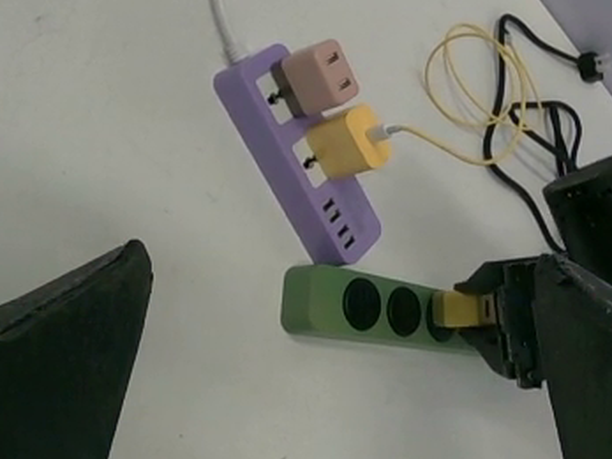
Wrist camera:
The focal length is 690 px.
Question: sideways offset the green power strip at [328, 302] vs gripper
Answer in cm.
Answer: 2.2 cm to the left, roughly.

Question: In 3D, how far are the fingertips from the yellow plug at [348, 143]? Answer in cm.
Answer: Looks like 30.8 cm.

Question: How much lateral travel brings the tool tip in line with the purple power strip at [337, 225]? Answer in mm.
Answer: 18 mm to the left, approximately.

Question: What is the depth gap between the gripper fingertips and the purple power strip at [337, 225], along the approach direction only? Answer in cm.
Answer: 20.4 cm from the fingertips.

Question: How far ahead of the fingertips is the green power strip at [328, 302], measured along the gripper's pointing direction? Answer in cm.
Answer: Estimated 15.4 cm.

